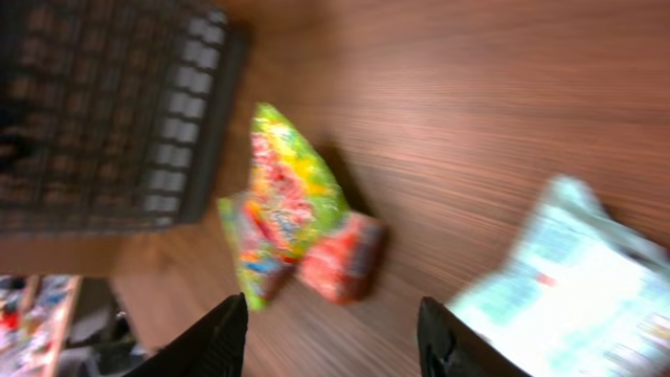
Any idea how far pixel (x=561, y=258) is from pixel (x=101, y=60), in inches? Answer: 18.4
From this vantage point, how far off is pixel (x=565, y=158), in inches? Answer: 7.6
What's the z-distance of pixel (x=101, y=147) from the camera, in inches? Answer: 15.8
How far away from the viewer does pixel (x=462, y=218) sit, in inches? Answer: 9.1
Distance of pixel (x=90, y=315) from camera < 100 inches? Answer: yep
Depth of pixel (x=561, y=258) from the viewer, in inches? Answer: 6.7
